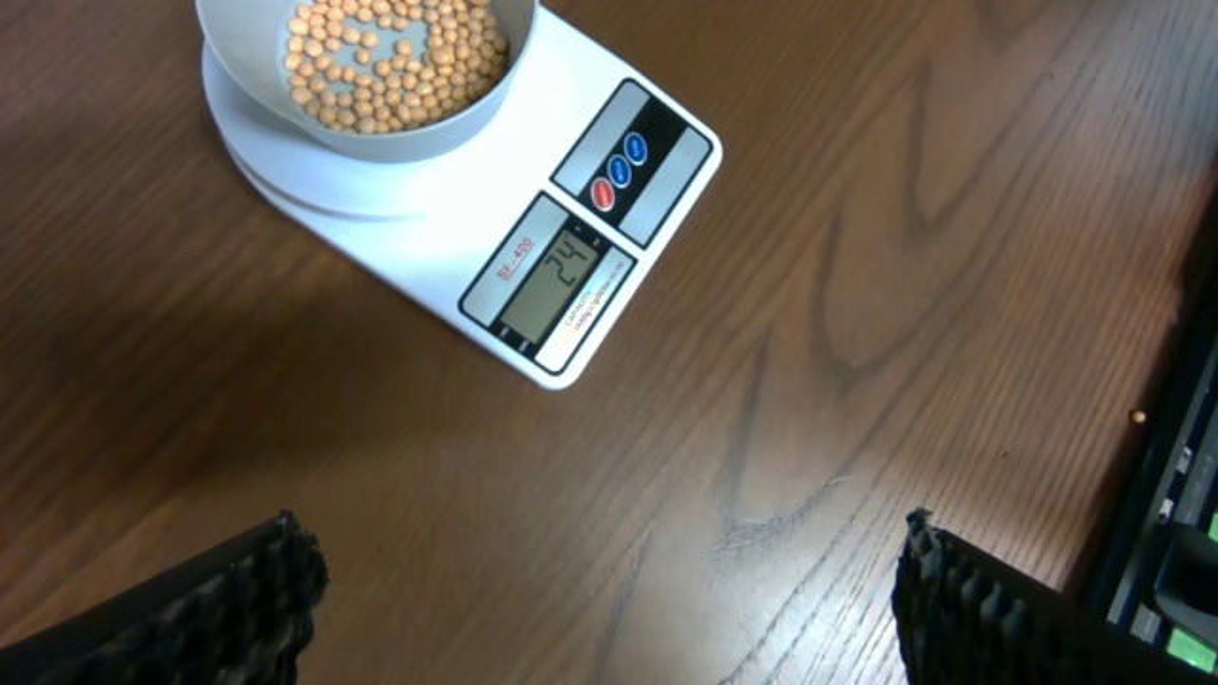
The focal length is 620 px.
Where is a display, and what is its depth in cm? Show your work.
Location: (560, 273)
Edges: (518, 331), (581, 242)
Span in the image = sqrt((581 - 518)**2 + (331 - 242)**2) = 109 px
True span ~ 5.0 cm
Depth = focal length * true span / span in the image = 620 * 5.0 / 109 = 28.4 cm
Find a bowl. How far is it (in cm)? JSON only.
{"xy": [415, 143], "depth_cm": 22.7}
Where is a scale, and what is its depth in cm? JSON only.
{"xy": [514, 229], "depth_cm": 27.8}
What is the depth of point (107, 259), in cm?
27.2
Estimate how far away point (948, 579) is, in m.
0.086
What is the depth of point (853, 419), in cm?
30.8
